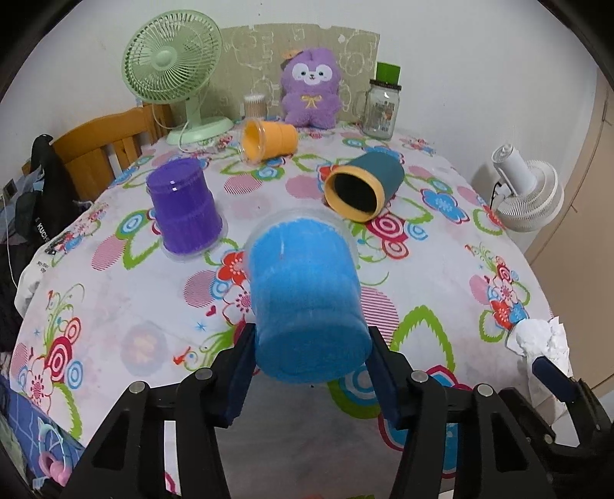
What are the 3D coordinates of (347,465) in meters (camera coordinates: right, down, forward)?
(0.024, 0.123, 0.108)

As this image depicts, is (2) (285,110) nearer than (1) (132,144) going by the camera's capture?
Yes

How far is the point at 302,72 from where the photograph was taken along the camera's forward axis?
40.2cm

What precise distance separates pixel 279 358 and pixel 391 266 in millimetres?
155

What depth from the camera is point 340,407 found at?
0.441 ft

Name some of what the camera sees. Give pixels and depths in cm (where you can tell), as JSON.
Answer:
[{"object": "green lid", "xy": [388, 73], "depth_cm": 35.2}, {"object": "green desk fan", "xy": [173, 69]}, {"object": "purple plush toy", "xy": [311, 90], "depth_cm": 41.9}, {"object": "flowered tablecloth", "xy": [115, 307], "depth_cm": 16.6}, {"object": "orange cup", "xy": [269, 140], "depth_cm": 30.5}, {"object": "blue cup", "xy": [307, 296], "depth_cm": 10.1}]

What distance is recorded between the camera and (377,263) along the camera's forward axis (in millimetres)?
218

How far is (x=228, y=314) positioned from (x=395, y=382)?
0.453ft

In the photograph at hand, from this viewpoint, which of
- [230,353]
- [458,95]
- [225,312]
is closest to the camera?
[230,353]

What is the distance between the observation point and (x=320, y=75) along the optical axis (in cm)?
40.5

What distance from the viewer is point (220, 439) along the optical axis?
114mm

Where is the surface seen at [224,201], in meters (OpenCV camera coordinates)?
(-0.105, -0.082, 0.272)

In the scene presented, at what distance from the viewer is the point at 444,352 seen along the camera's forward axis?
0.160 metres

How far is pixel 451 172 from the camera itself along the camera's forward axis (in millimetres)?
395

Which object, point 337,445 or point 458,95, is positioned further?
point 458,95

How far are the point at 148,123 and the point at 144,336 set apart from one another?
2.135ft

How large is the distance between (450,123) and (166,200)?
2.540 ft

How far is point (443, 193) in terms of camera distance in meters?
0.327
